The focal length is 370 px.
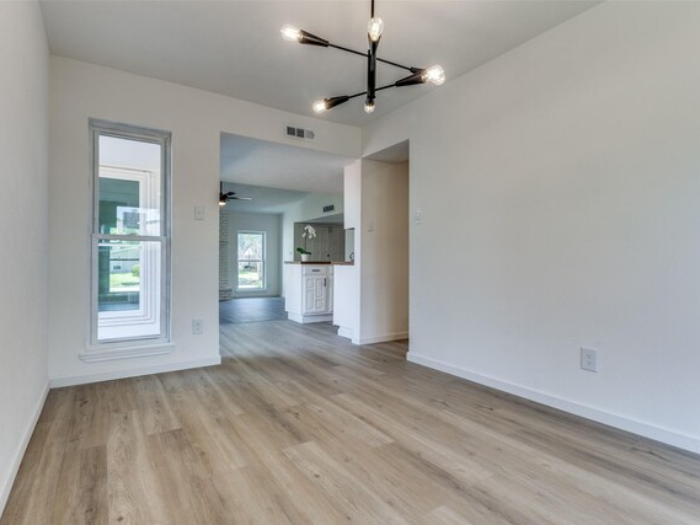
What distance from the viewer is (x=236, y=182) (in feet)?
20.7

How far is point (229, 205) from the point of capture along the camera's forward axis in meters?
9.73

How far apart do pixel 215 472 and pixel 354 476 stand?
628 millimetres

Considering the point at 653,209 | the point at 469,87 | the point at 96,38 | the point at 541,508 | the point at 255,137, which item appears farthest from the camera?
the point at 255,137

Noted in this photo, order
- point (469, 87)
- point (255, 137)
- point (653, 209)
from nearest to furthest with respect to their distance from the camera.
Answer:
point (653, 209)
point (469, 87)
point (255, 137)

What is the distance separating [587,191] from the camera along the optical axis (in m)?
2.31

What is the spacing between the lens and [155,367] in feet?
10.5

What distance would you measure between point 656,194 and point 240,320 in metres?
5.50

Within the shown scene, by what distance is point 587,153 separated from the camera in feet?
7.58

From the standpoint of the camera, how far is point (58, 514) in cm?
138

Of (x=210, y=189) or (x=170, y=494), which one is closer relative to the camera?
(x=170, y=494)

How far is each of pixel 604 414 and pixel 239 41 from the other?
133 inches

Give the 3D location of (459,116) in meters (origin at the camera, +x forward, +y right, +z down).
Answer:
(3.16, 0.93, -1.24)

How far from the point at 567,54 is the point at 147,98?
322 centimetres

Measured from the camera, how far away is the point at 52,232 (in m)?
2.78

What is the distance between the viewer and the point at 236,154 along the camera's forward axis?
440 centimetres

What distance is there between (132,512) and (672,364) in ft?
8.57

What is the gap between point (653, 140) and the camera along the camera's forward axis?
2.04 m

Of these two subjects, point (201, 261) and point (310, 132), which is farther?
point (310, 132)

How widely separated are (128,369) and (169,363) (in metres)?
0.31

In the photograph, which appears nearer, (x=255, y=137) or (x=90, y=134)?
(x=90, y=134)

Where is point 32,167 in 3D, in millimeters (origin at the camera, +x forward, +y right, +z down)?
(2078, -1786, -532)

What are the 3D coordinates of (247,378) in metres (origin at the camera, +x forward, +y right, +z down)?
(3.07, -0.85, 0.96)
